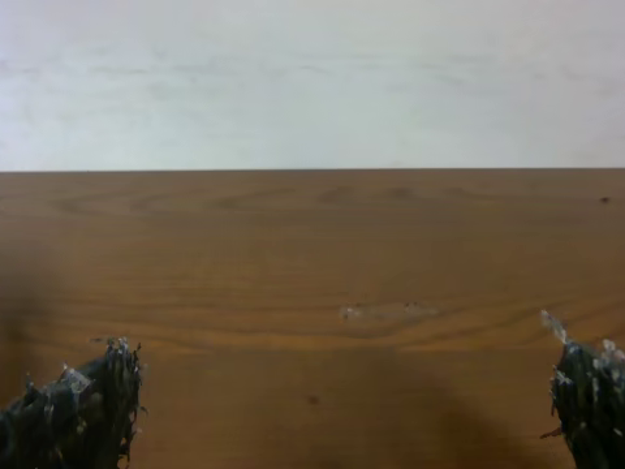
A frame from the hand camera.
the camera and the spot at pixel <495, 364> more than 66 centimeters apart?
no
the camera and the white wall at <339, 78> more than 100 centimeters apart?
no
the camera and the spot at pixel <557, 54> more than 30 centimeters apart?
yes
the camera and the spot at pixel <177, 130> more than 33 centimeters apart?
yes
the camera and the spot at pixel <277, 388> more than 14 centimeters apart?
yes
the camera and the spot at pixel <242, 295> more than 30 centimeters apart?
yes
